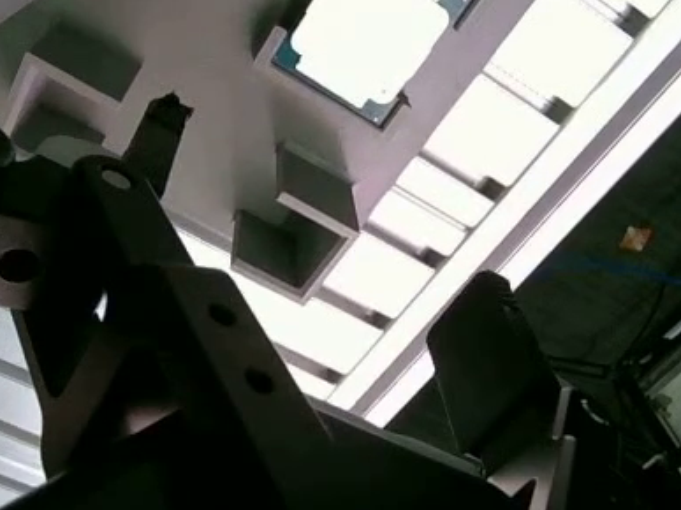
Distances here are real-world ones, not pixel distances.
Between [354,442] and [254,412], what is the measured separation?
0.77 inches

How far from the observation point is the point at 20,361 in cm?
34.2

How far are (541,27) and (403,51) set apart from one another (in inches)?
2.26

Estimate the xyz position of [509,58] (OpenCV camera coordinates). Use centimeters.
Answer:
(6.3, -7.4, 26.9)

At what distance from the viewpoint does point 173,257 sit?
0.102 meters

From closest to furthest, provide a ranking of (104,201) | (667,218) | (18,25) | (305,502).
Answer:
(305,502), (104,201), (18,25), (667,218)

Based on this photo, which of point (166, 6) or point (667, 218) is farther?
point (667, 218)

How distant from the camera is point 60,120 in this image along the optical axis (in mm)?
252

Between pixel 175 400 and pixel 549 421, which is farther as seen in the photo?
pixel 549 421

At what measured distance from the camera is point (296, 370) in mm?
346

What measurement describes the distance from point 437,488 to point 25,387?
1.050 ft

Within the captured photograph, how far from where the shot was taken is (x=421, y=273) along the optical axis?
31.8cm

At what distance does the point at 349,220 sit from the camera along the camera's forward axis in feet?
0.834

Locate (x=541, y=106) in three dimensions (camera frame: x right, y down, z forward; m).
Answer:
(0.078, -0.058, 0.281)

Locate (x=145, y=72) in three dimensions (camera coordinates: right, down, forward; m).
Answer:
(-0.073, -0.068, 0.255)

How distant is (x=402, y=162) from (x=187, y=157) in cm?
8.5

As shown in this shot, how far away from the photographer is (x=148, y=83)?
257mm

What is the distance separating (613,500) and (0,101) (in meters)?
0.250

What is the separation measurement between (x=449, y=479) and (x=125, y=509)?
44mm

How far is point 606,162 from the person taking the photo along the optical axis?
0.965ft

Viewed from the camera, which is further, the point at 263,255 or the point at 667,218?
the point at 667,218

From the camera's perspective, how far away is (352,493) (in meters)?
0.073

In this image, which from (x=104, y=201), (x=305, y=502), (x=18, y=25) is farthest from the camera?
(x=18, y=25)
